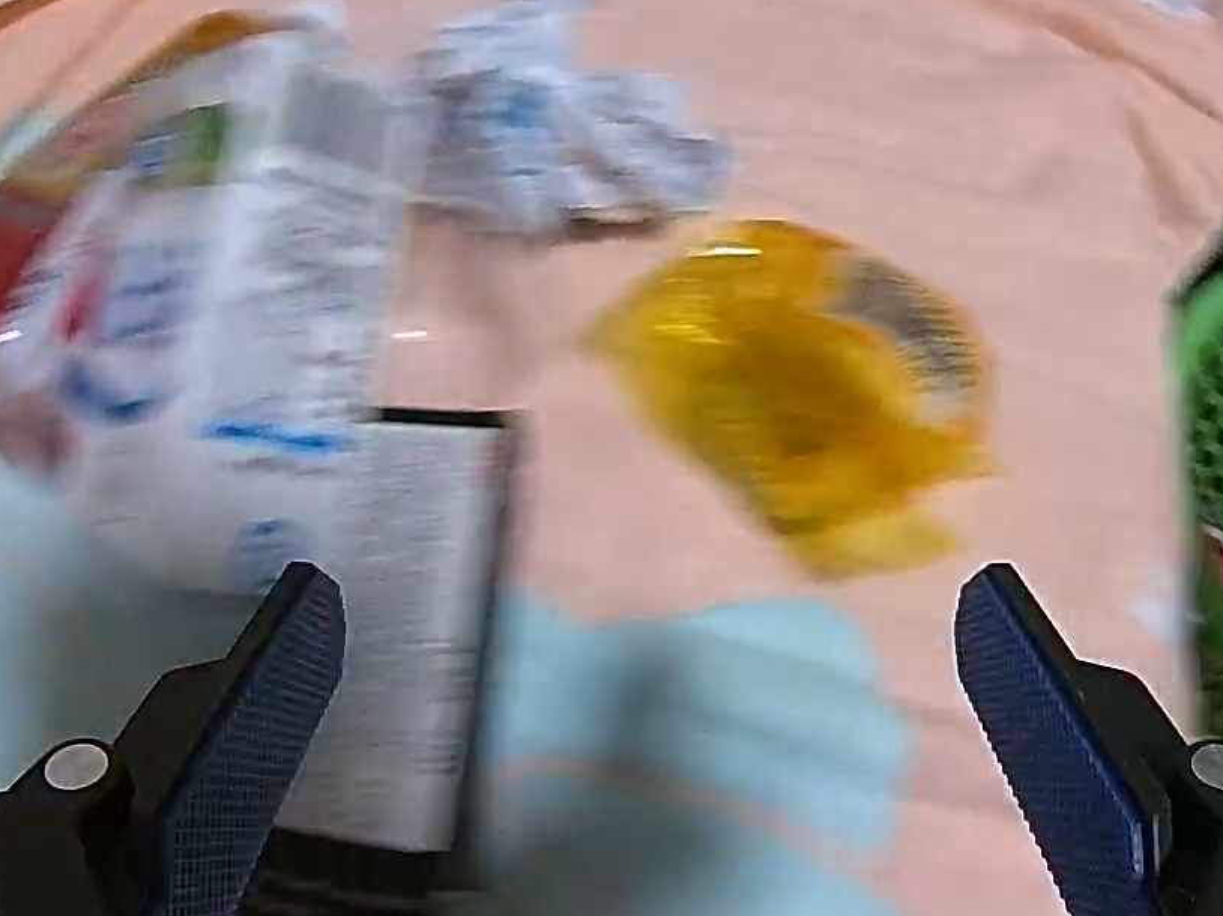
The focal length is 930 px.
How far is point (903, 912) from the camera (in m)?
0.17
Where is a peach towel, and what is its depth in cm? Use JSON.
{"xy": [795, 83], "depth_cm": 34.9}
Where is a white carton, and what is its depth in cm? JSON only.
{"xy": [239, 323], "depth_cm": 15.7}
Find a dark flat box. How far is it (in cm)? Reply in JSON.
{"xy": [404, 638], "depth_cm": 17.9}
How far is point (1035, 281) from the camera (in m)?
0.29
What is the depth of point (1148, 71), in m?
0.38
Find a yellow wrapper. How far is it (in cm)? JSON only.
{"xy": [810, 398], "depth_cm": 21.5}
